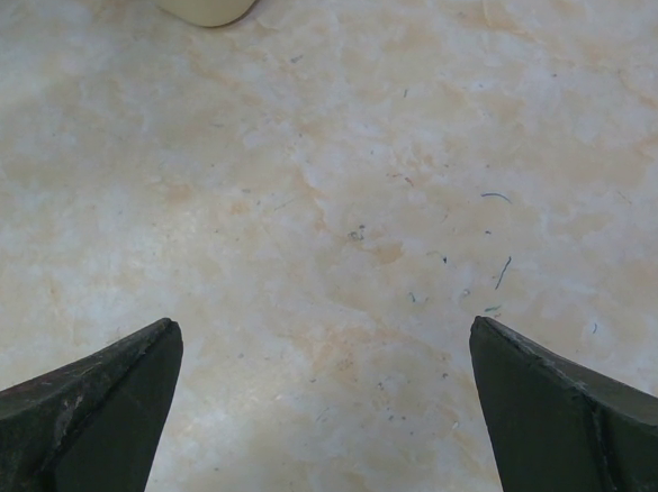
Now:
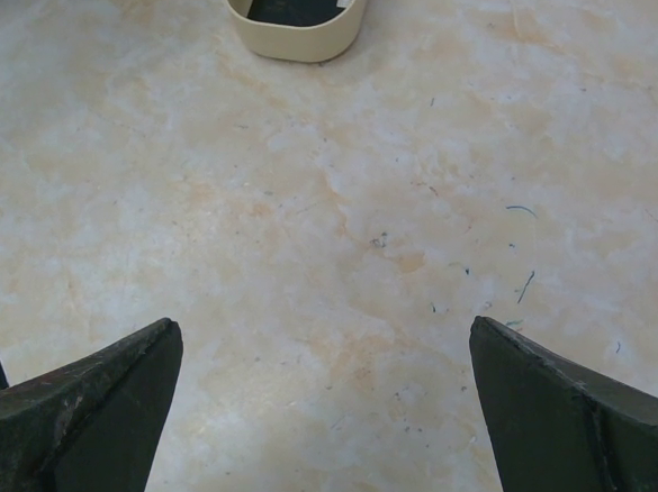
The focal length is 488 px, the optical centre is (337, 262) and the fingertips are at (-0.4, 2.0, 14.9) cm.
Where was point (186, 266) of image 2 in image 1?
[167, 267]
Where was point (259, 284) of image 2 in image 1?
[240, 282]
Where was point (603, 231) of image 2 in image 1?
[577, 215]
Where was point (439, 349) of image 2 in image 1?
[419, 338]
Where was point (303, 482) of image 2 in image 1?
[290, 474]
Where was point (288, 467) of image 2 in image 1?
[275, 461]
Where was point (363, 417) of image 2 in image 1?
[348, 407]
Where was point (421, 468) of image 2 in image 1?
[406, 455]
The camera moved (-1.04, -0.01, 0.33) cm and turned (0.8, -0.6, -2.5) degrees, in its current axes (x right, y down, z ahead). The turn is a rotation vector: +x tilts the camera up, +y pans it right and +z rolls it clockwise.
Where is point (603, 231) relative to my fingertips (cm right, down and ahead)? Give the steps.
Match in image 1: (577, 215)
Lens distortion: small
Corrected for the turn = (577, 215) rotated by (-0.8, 0.6, 2.5) degrees = (585, 232)
Disparity in x = 585 - 603 = -18 px
Pixels from centre = 585 - 337 = 248 px
Depth = (focal length * move right - pixels from centre * move ahead) / disparity = (488 * (-1.04) - 248 * 0.33) / (-18) = (-507.52 - 81.84) / (-18) = -589.36 / (-18) = 32.7 cm
Right of the camera = (x - centre x) * depth / focal length = (603 - 337) * 32.7 / 488 = 17.8 cm
Down from the camera = (y - centre y) * depth / focal length = (231 - 262) * 32.7 / 488 = -2.1 cm
From the fingertips = (right, down, depth) - fingertips = (17.8, -2.1, 32.7) - (-0.4, 2.0, 14.9) = (18.2, -4.1, 17.8) cm
Would the fingertips close on that exact spot? no
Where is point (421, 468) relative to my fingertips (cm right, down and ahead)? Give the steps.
Match in image 1: (406, 455)
Lens distortion: small
Corrected for the turn = (406, 455) rotated by (-0.8, 0.6, 2.5) degrees = (403, 466)
Disparity in x = 403 - 421 = -18 px
Pixels from centre = 403 - 337 = 66 px
Depth = (focal length * move right - pixels from centre * move ahead) / disparity = (488 * (-1.04) - 66 * 0.33) / (-18) = (-507.52 - 21.78) / (-18) = -529.3 / (-18) = 29.4 cm
Right of the camera = (x - centre x) * depth / focal length = (421 - 337) * 29.4 / 488 = 5.1 cm
Down from the camera = (y - centre y) * depth / focal length = (468 - 262) * 29.4 / 488 = 12.4 cm
From the fingertips = (right, down, depth) - fingertips = (5.1, 12.4, 29.4) - (-0.4, 2.0, 14.9) = (5.5, 10.4, 14.5) cm
Would the fingertips close on that exact spot? no
